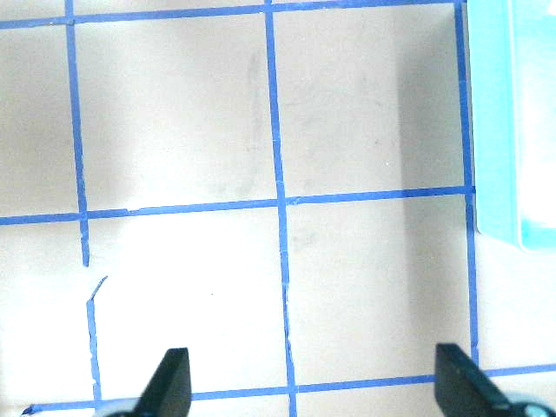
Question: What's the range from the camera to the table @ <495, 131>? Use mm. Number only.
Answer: 453

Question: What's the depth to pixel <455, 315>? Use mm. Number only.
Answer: 519

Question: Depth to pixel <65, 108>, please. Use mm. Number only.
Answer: 496

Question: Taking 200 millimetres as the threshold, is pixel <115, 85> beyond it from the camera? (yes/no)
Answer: Yes.

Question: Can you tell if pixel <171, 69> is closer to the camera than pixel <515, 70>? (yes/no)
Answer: No.

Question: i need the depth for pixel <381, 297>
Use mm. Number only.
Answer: 516

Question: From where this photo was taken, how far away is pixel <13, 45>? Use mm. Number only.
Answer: 491

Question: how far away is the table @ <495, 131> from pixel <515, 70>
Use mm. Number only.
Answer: 68

